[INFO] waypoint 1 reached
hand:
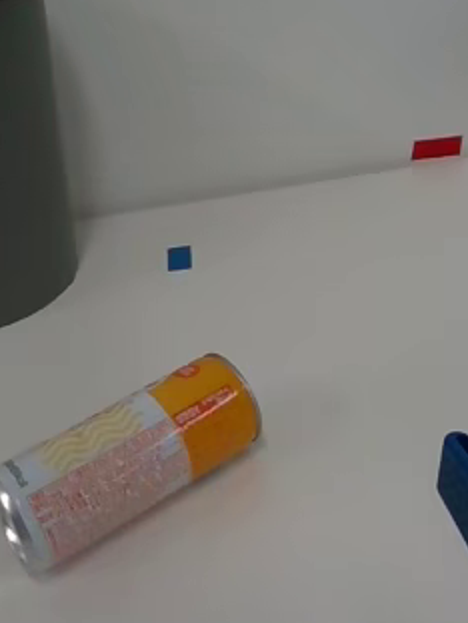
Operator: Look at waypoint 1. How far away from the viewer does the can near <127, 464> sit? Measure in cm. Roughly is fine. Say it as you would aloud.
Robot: Thirty-seven centimetres.
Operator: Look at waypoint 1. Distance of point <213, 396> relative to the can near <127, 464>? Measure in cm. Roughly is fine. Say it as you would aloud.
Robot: Six centimetres.
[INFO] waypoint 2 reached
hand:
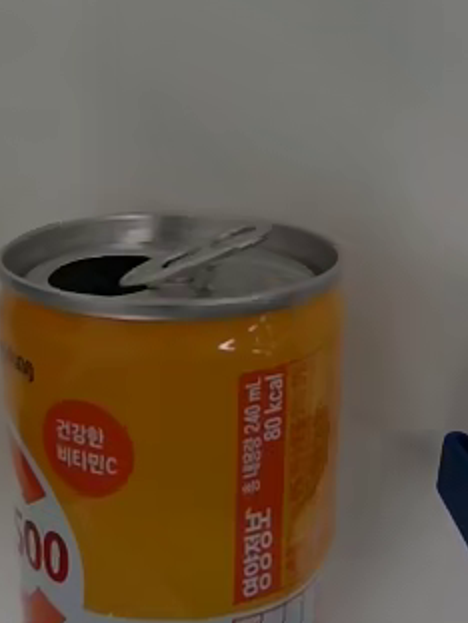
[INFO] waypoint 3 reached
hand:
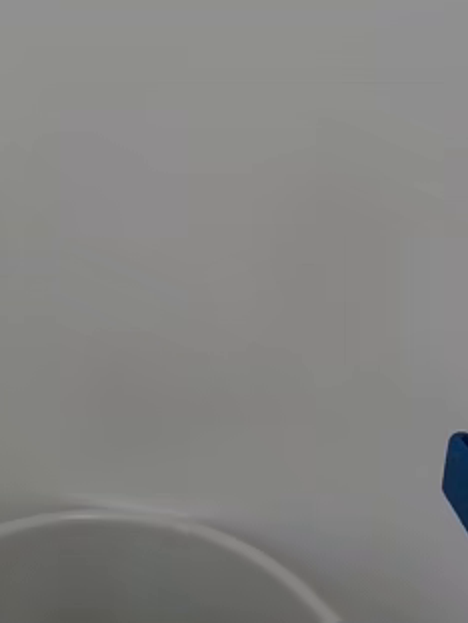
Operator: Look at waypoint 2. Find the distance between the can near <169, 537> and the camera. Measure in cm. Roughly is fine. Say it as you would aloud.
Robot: Eleven centimetres.
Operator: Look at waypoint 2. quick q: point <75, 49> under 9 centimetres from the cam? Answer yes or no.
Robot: No.
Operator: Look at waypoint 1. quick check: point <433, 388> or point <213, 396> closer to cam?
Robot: Point <213, 396>.
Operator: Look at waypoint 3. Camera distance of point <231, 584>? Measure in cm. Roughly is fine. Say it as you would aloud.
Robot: Thirty-four centimetres.
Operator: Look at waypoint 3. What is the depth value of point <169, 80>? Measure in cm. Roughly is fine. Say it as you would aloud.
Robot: Twenty-seven centimetres.
